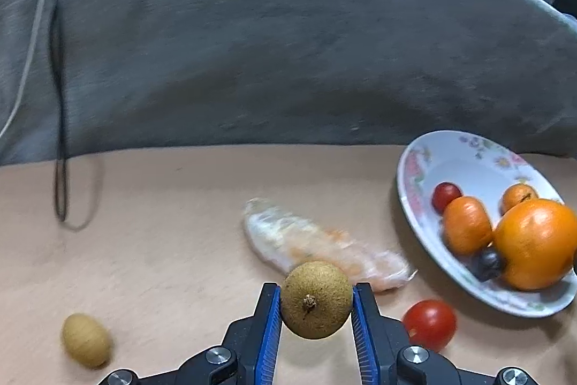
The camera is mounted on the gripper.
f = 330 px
* **the small brown round fruit at pixel <318, 291> width estimate:** 1 inch
* **viewer distance to the small brown round fruit at pixel <318, 291>:** 4 inches
* **more remote of the plate and the red tomato at pixel <429, 322>:** the plate
